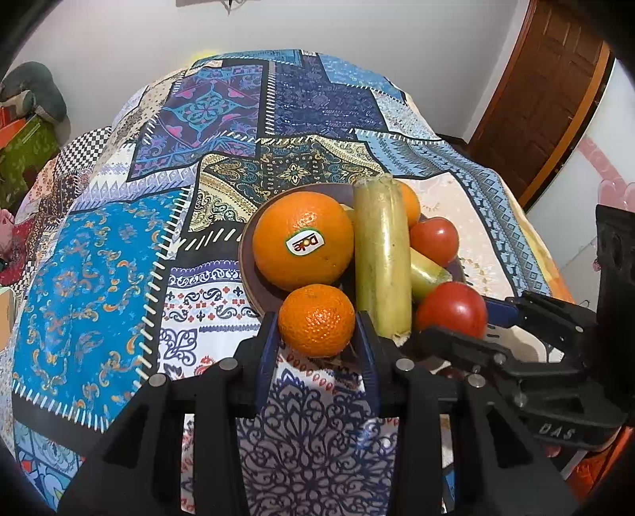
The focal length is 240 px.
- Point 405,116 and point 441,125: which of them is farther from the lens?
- Point 441,125
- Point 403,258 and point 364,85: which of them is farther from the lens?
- Point 364,85
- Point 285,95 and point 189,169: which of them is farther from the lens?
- Point 285,95
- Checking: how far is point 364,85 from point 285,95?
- Approx. 7.2 inches
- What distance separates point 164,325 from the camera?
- Approx. 5.6 inches
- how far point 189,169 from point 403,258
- Approx. 10.5 inches
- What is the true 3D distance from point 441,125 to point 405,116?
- Approx. 67.6 inches
